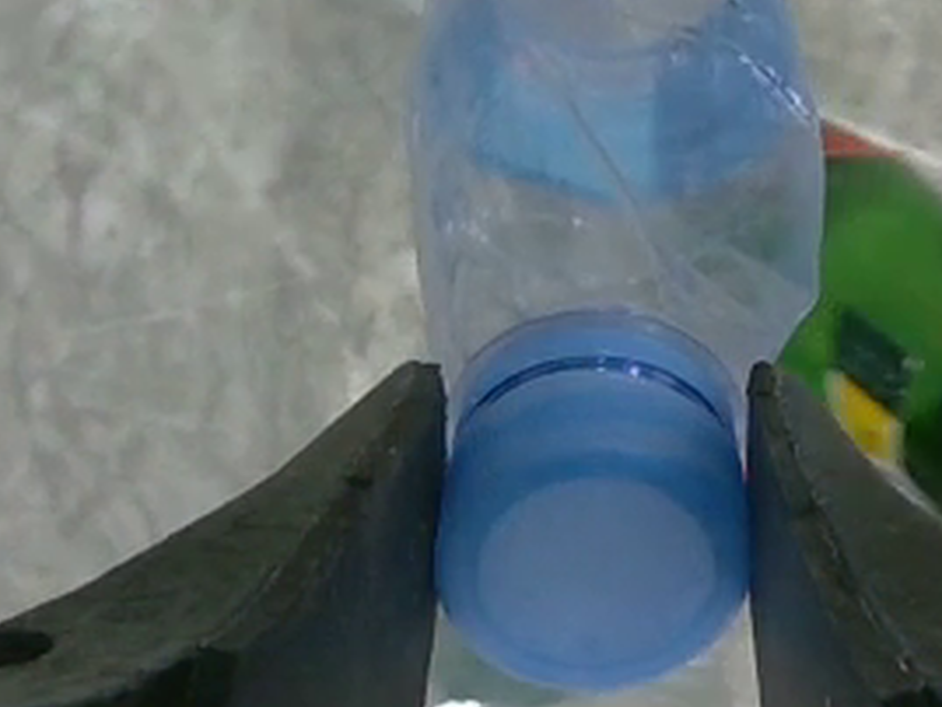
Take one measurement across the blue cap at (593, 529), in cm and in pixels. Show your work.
Physical size ≈ 3.8 cm
Opposite edges: (593, 316), (593, 687)
Apparent size = 687 − 316 = 371 px
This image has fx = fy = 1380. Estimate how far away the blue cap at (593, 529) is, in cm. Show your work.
Depth = focal length × physical size / apparent size = 1380 × 3.8 / 371 = 14.1 cm
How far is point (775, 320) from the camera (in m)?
0.203
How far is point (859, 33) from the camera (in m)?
0.400
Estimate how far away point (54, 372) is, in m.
0.377
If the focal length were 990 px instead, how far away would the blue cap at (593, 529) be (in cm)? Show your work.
Depth = focal length × physical size / apparent size = 990 × 3.8 / 371 = 10.1 cm
